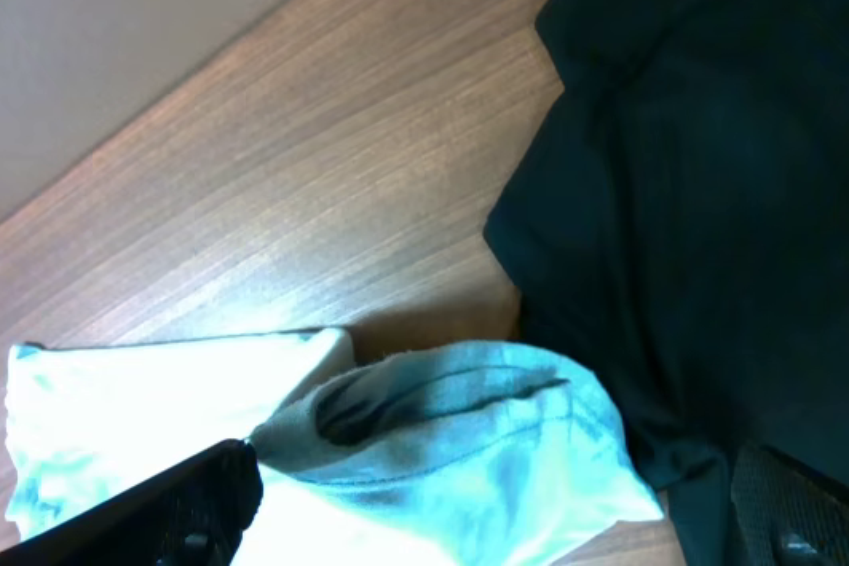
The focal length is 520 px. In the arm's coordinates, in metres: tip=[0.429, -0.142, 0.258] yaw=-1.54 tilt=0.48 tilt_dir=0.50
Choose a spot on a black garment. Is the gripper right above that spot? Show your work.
Black garment: at (747, 233)
Where the gripper would land: (588, 330)
Error right in the picture ≈ 0.099 m
Error up in the picture ≈ 0.062 m
Picture right, in the arm's axes = (cos(yaw), sin(yaw)) = (cos(-1.54), sin(-1.54)) = (0.031, -1.000)
Picture up, in the arm's axes = (-sin(yaw), cos(yaw)) = (1.000, 0.031)
Move = error right × picture right + error up × picture up = 0.099 × (0.031, -1.000) + 0.062 × (1.000, 0.031) = (0.065, -0.097) m
Target = tip + move = (0.429, -0.142) + (0.065, -0.097) = (0.494, -0.239) m
Length of the move = √(0.065² + (-0.097)²) = 0.117 m
Lined up (within 0.02 m)? 0.117 ≥ 0.02, so no
